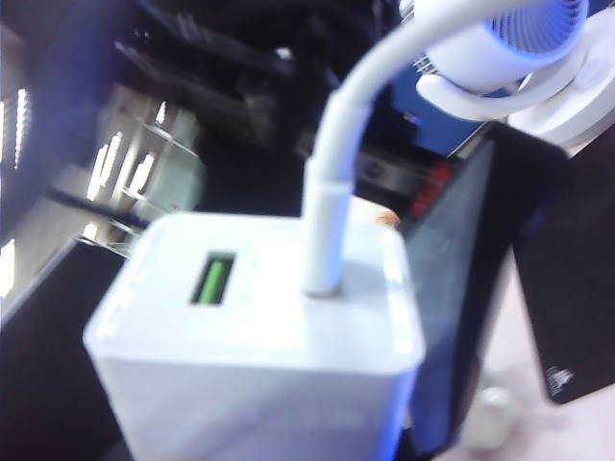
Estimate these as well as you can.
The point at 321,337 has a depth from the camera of 6.7 cm.
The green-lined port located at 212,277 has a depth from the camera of 7.6 cm.
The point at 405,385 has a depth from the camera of 6.7 cm.
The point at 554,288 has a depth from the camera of 50.8 cm.
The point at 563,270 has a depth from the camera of 51.0 cm.
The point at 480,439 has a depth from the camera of 44.5 cm.
